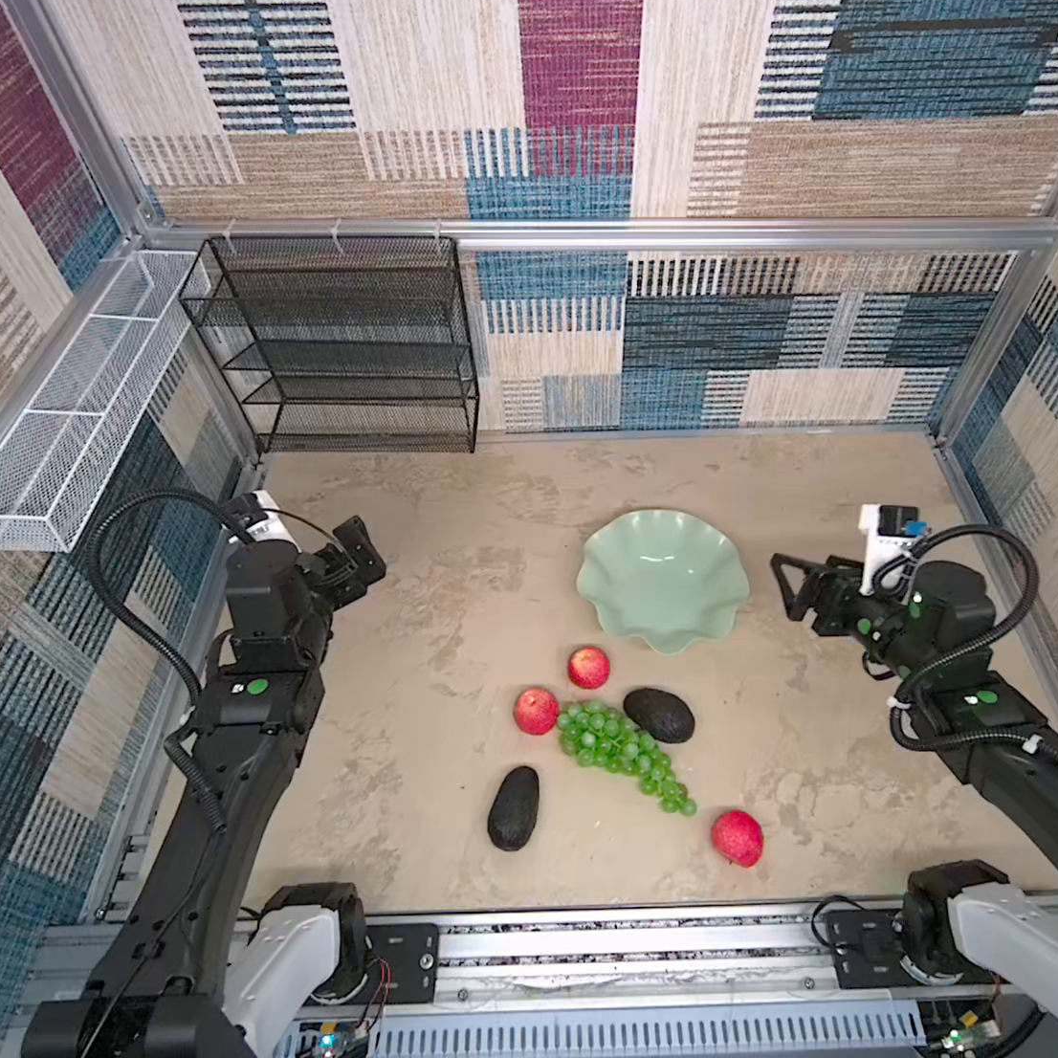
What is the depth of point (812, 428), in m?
1.279
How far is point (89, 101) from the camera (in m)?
0.823
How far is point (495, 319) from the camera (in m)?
1.104
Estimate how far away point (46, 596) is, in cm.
78.7
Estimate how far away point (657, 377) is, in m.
1.197
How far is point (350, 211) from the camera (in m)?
0.956
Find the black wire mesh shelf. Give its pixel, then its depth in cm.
(315, 342), 112.5 cm
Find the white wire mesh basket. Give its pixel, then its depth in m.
(35, 493), 0.714 m
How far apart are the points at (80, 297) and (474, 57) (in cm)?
53.1
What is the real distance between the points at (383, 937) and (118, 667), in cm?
46.8
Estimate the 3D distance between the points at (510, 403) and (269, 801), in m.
0.807
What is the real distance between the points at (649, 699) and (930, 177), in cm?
75.7
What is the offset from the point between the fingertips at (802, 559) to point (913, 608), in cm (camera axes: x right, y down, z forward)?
4.0, 3.1, -18.2
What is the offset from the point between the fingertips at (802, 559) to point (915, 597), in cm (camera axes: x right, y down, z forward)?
4.0, 2.0, -18.8
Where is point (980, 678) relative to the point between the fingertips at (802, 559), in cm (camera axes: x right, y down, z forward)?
10.0, 9.2, -18.1
